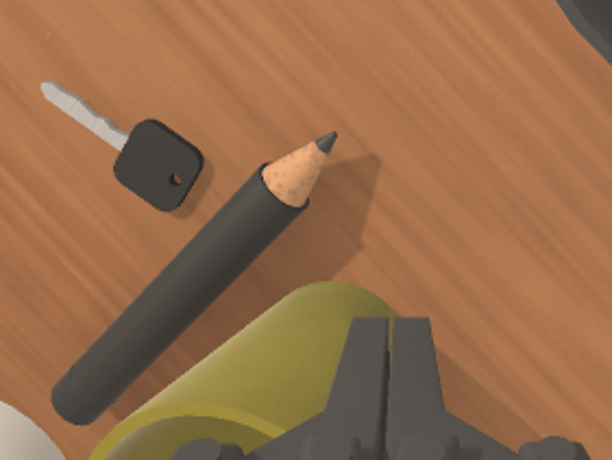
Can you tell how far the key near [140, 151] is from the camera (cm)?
approx. 27.0 cm
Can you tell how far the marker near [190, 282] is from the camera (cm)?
approx. 26.2 cm
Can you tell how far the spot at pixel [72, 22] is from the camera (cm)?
approx. 26.6 cm
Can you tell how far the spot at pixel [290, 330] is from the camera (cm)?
approx. 22.9 cm
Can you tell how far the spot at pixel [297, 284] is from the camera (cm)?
approx. 27.2 cm
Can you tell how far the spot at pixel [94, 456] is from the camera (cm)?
approx. 20.5 cm
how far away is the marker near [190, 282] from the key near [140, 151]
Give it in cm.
approx. 4.3 cm
